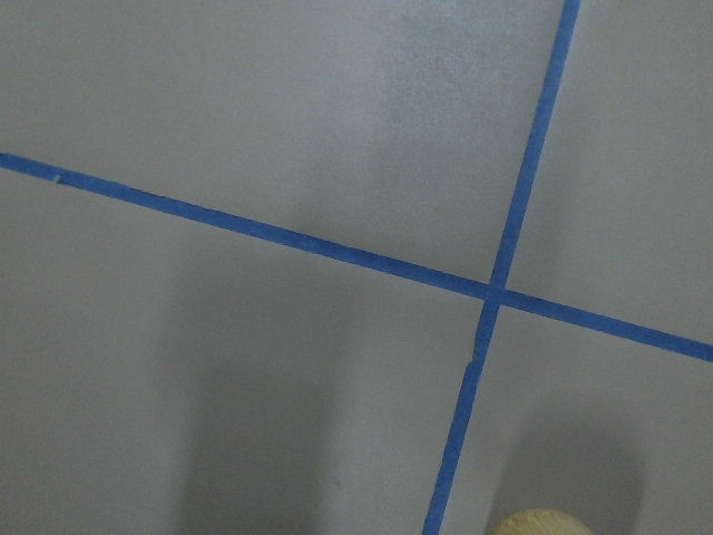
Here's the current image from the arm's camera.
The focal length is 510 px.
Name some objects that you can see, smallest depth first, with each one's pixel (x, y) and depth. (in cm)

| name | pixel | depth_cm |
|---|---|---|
| blue tape | [464, 408] | 31.6 |
| blue tape | [544, 308] | 31.7 |
| blue tape | [488, 315] | 31.8 |
| blue tape | [418, 273] | 32.0 |
| blue tape | [515, 219] | 32.0 |

